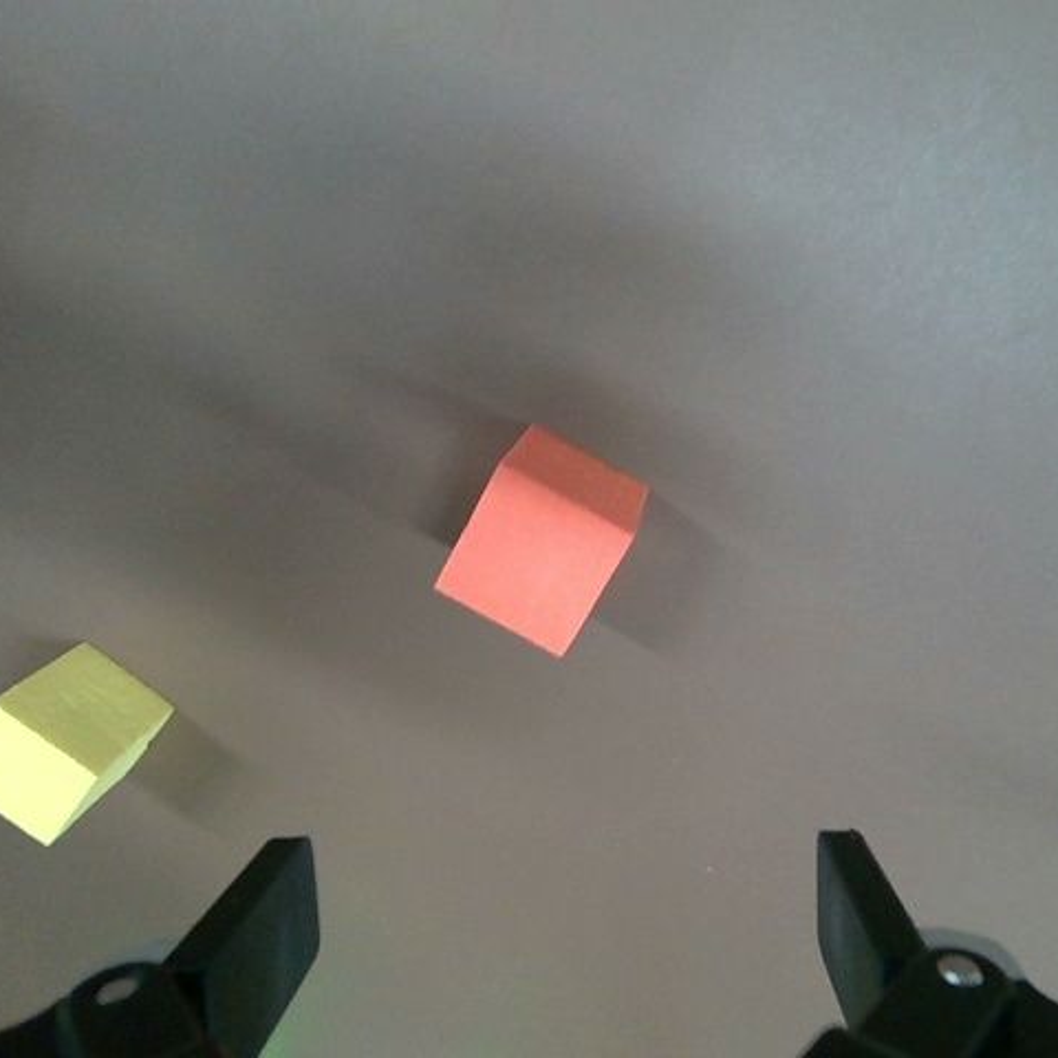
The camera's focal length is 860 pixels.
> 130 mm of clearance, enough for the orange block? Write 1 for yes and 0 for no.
1
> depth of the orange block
324 mm
